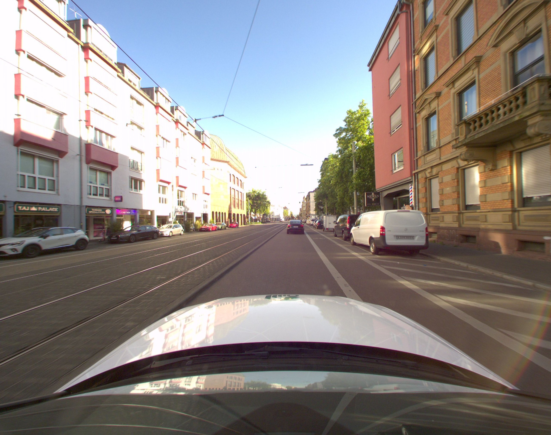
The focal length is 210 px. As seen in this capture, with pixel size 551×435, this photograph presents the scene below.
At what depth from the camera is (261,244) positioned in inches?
484

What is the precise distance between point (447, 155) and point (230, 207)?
1915 inches

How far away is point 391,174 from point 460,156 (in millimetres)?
8114

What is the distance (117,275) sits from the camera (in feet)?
18.8

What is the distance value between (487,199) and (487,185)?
0.54 meters

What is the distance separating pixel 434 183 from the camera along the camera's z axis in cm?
1214

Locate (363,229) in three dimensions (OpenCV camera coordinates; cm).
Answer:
(403, 61, 991)

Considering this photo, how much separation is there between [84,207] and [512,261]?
25271mm

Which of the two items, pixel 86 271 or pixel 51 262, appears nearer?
pixel 86 271

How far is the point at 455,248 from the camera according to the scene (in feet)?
31.2

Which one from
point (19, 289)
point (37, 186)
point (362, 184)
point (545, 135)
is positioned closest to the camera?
point (19, 289)

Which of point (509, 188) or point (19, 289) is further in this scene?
point (509, 188)

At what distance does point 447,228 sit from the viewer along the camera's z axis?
35.0 feet

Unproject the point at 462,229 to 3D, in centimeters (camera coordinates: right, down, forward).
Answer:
(864, 64, 971)

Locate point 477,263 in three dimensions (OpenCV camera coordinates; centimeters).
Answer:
(633, 148, 657)

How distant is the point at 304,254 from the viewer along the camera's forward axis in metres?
9.05

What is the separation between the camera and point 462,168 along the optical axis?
9.87m

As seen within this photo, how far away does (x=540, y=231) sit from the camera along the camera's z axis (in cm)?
666

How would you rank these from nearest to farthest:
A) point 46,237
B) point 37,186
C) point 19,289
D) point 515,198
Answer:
1. point 19,289
2. point 515,198
3. point 46,237
4. point 37,186

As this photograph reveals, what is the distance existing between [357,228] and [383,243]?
9.73ft

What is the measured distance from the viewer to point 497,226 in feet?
26.5

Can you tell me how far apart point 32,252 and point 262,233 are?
16171 millimetres
